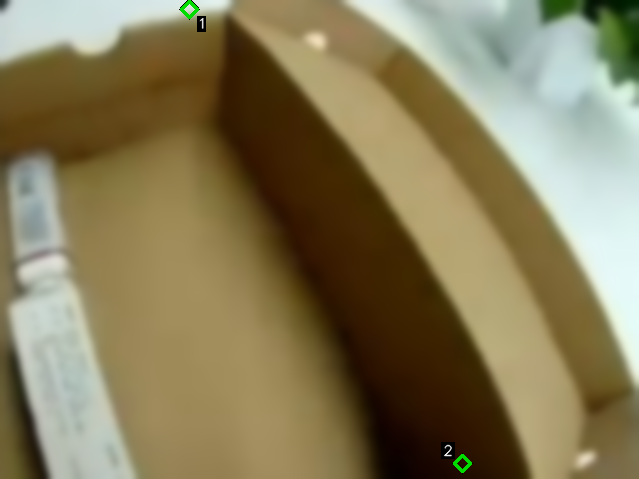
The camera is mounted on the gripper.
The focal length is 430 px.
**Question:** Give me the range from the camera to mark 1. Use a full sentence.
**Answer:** The camera sees mark 1 at a depth of 387 mm.

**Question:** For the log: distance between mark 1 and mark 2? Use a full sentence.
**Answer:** Measured in 3D, the distance from mark 1 to mark 2 is 445 mm.

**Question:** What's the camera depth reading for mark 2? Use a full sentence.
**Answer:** Mark 2 has a depth from the camera of 146 mm.

